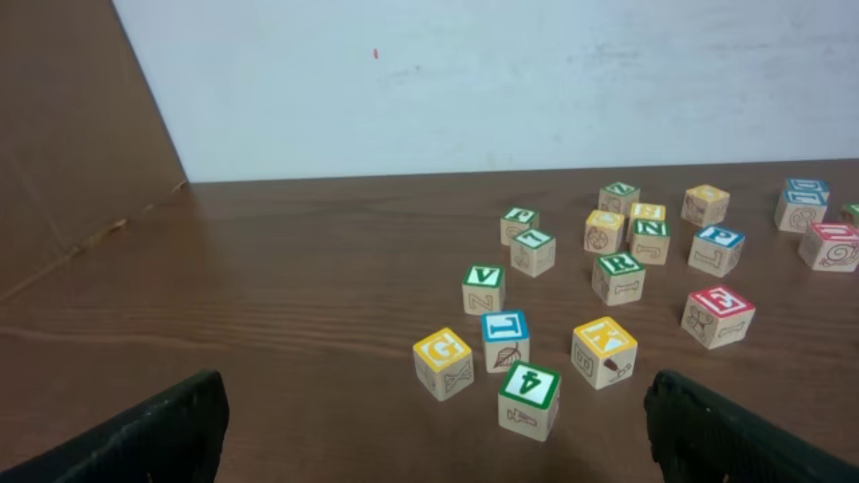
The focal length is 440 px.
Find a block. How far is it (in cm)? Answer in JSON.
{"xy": [529, 395], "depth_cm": 25.2}
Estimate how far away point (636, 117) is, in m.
0.55
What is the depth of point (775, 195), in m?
0.47
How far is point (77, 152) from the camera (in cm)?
53.0
